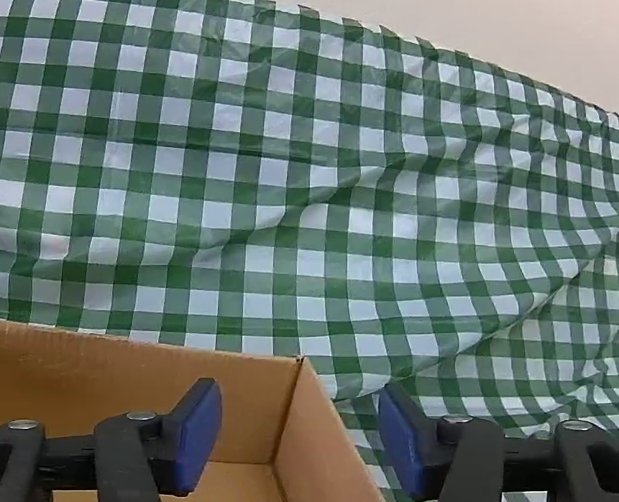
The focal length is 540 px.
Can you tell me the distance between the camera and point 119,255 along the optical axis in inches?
22.48

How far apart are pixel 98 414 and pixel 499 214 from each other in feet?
1.912

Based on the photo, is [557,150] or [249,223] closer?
[249,223]

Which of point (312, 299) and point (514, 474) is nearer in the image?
point (514, 474)

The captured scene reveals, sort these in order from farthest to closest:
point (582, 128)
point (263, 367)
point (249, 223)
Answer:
point (582, 128)
point (249, 223)
point (263, 367)

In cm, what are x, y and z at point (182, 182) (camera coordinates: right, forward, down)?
(-14.8, 61.2, -8.0)

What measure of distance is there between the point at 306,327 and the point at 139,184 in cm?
25.2

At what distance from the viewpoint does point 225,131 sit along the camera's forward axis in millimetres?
620

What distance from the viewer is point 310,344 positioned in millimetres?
581

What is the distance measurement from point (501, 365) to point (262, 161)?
0.412m

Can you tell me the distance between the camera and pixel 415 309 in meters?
0.632

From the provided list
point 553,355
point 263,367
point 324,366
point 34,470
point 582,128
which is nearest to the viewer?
point 34,470

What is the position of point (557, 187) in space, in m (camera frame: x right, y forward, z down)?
(0.382, 0.766, -0.099)

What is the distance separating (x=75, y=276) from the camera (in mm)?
563

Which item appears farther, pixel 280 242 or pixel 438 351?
pixel 280 242

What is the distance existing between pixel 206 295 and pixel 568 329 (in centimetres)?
53.3

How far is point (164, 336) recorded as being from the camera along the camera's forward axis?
57.2 centimetres

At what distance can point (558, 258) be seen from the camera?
71.4 cm

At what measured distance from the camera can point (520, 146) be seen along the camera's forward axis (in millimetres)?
743

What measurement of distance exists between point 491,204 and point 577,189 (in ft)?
0.607

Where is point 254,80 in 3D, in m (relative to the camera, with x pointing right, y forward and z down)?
(-0.066, 0.630, -0.208)

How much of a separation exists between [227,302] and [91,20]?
38.1 cm

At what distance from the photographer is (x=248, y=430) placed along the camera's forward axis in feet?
1.324
